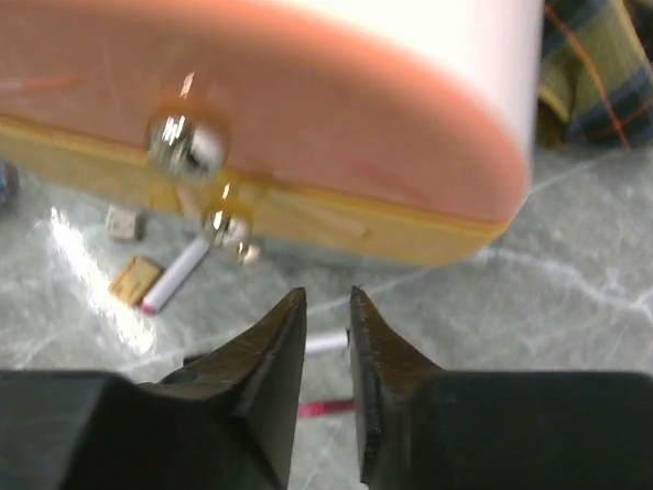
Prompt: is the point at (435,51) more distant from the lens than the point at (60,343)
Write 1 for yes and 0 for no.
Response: 0

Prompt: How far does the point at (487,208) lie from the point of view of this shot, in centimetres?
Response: Estimated at 14.6 cm.

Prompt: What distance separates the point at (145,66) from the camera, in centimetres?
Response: 11.0 cm.

